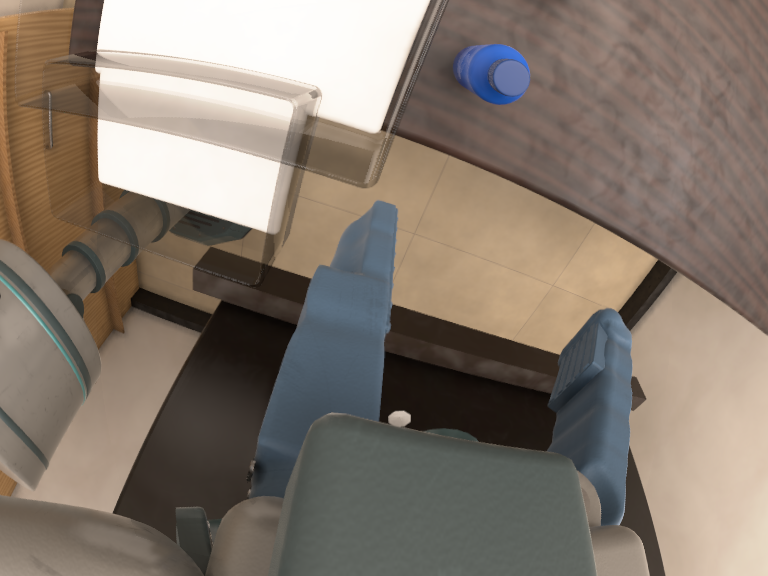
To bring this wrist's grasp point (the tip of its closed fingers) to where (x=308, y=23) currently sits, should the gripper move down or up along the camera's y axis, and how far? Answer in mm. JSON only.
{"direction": "up", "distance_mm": 208}

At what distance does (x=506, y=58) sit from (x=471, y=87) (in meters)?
0.033

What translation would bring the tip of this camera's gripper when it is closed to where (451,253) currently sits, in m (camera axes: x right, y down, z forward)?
(0.243, -0.105, 1.158)

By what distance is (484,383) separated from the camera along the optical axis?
1.820ft

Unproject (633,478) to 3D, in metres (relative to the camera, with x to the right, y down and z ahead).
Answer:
(0.436, 0.333, 0.477)

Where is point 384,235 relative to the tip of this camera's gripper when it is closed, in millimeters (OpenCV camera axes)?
(-1, 3, -31)

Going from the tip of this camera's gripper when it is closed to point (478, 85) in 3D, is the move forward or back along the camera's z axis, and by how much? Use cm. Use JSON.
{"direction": "forward", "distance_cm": 6.4}

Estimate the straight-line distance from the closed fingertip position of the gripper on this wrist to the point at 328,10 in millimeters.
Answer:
242

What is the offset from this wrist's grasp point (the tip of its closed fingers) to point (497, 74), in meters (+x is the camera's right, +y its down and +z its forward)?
(0.066, -0.107, 0.035)

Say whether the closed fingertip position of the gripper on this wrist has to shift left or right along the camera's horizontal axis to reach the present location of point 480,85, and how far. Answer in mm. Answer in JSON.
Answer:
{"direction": "right", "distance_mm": 63}

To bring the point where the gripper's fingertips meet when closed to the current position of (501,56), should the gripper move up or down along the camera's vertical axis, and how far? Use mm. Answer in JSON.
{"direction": "up", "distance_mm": 130}

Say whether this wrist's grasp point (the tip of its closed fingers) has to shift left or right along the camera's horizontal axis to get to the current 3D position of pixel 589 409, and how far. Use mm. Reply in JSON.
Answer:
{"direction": "right", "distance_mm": 63}

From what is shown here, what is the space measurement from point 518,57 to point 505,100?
0.032m

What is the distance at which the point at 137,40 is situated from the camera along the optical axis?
0.828 ft

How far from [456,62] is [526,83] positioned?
0.357ft

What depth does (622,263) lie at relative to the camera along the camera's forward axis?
1.269 m

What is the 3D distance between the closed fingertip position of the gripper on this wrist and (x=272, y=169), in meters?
0.242

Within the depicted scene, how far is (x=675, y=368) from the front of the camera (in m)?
1.054

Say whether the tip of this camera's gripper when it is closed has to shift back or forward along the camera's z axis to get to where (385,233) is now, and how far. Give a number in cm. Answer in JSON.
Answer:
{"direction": "back", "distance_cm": 3.0}

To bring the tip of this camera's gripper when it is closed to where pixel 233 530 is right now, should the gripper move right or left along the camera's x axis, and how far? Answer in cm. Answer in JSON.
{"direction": "left", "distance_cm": 2.1}
